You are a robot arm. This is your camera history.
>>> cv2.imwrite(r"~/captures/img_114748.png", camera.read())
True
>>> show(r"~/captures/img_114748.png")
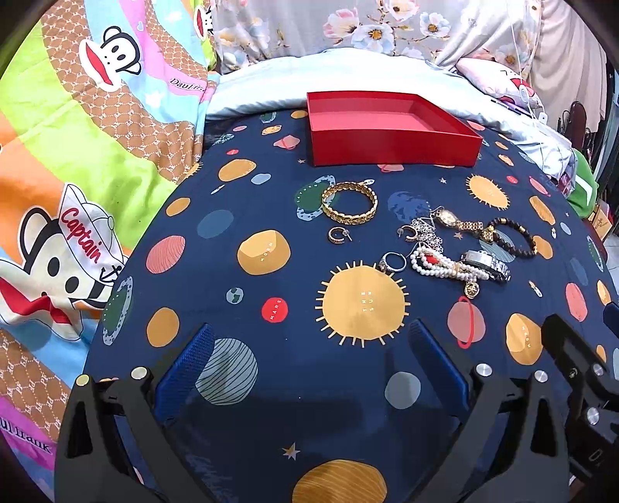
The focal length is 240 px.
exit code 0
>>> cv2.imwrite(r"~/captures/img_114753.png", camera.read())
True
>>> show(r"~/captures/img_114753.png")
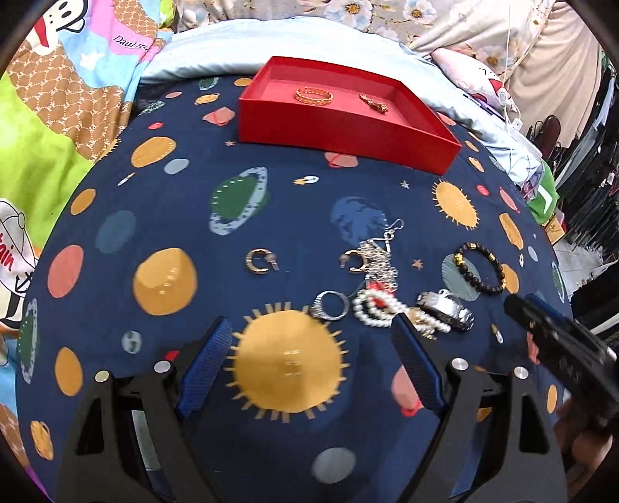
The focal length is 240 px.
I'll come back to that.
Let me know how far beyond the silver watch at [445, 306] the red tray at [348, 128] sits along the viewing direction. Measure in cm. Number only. 6.2
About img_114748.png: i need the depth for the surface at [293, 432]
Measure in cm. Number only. 11.1
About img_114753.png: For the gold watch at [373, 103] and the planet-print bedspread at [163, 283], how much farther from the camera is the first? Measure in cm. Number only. 19.0
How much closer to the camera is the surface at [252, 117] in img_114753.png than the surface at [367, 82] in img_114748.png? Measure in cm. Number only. 32.3
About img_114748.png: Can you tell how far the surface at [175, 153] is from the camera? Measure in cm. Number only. 37.6
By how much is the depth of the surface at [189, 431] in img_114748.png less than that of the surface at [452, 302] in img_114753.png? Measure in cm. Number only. 3.7
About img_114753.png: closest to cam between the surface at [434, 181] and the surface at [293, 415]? surface at [293, 415]
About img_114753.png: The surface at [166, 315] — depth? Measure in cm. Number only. 12.3
